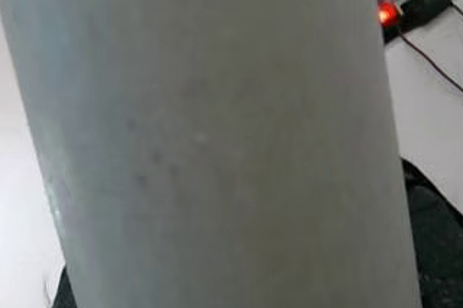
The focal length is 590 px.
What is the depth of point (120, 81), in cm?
5.4
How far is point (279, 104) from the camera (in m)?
0.053
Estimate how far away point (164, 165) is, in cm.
5.2
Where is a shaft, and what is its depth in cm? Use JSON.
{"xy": [219, 168], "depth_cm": 5.2}
